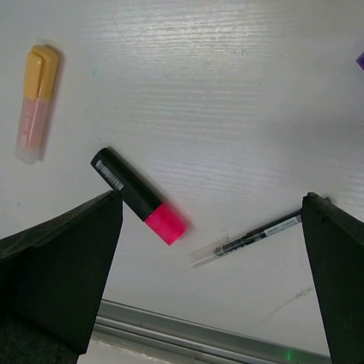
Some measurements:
Before the grasp: does the orange marker at (37,102) fit within a 4.3 centimeters grip aperture? (Y/N)
Y
how far is the black pen at (250,236) from the pink-and-black marker at (140,196) in real life
Answer in centimetres. Roughly is fine. Reply in plain English.
Best guess: 10 centimeters.
